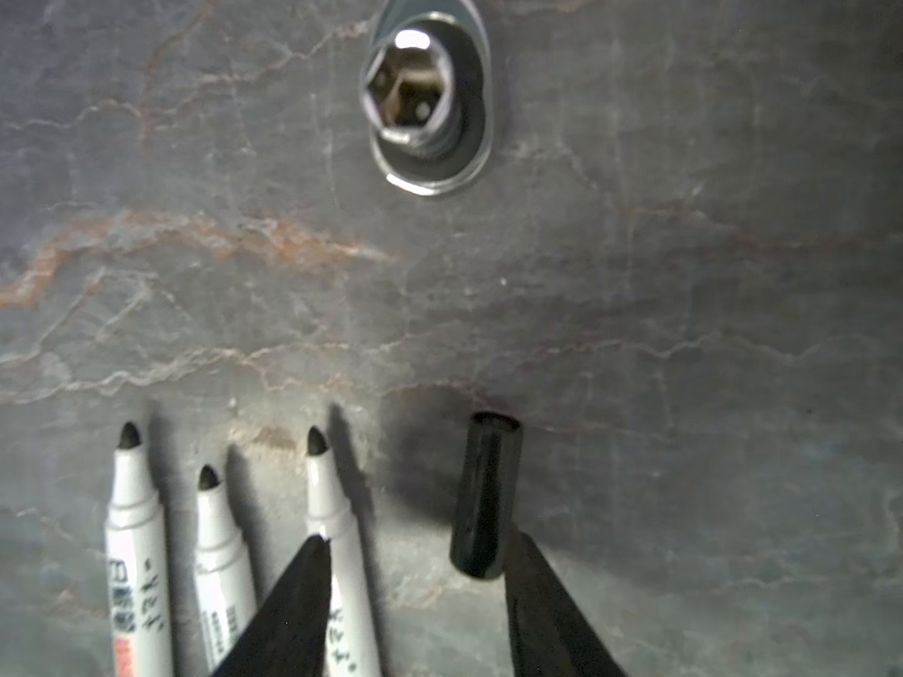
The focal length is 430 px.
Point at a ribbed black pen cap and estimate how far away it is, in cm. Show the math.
Pixel: (493, 443)
Endpoints: (474, 576), (498, 413)
Apparent size = sqrt((498 - 474)^2 + (576 - 413)^2) = 165 px
Actual size: about 3.7 cm
Distance = focal length * actual size / apparent size = 430 * 3.7 / 165 = 9.6 cm
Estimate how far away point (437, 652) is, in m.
0.117
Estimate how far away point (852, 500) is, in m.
0.098
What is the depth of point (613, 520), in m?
0.106
